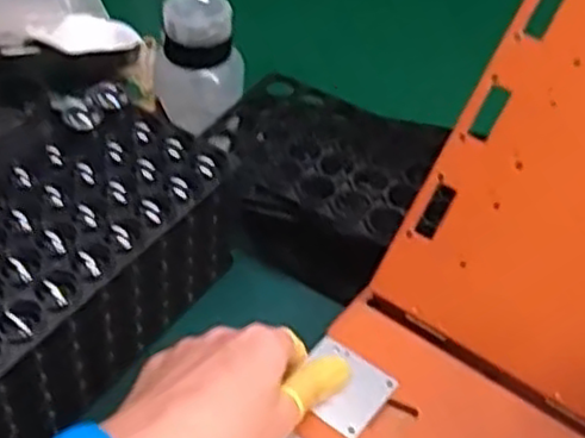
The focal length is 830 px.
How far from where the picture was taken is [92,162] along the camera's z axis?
462mm

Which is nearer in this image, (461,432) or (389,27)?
(461,432)

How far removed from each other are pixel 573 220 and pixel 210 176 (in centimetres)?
19.4

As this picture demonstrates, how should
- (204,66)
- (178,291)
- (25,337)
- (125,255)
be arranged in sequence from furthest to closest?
(204,66) > (178,291) > (125,255) > (25,337)

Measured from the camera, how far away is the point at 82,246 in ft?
1.368

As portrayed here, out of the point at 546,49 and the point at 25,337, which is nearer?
the point at 25,337

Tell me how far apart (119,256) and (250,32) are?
631 millimetres

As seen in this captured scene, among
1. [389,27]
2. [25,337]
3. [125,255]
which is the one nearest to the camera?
[25,337]

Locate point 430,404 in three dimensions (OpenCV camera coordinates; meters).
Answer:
(0.072, 0.097, 0.434)

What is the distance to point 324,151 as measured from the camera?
0.524 meters

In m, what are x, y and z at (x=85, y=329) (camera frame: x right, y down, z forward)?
(-0.103, 0.055, 0.411)

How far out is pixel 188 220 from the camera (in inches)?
17.70

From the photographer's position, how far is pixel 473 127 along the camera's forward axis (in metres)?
0.452

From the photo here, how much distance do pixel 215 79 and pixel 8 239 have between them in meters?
0.193

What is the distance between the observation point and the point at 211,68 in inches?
21.37

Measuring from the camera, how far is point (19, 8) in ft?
2.030

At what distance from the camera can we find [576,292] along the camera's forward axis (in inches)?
16.69

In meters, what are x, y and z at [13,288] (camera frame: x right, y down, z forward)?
(-0.134, 0.033, 0.397)

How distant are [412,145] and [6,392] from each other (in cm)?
28.4

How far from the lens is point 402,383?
440mm

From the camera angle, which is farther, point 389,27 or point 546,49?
point 389,27

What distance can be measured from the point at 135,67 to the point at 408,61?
1.448 ft
